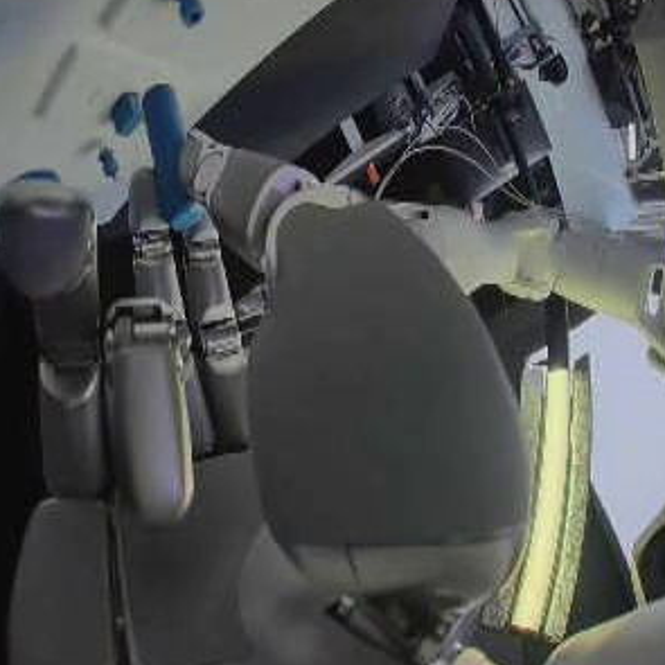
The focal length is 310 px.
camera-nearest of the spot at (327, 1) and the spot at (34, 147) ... the spot at (34, 147)
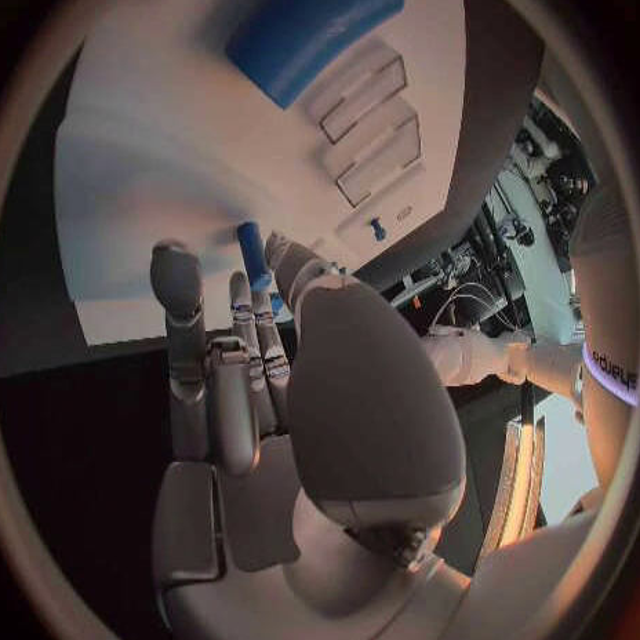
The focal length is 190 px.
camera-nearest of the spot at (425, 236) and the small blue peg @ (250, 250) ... the small blue peg @ (250, 250)
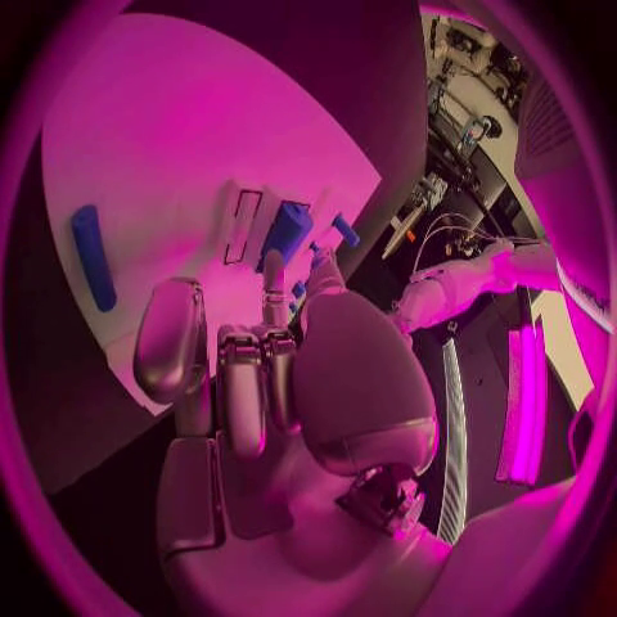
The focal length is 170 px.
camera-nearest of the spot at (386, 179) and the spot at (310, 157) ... the spot at (310, 157)
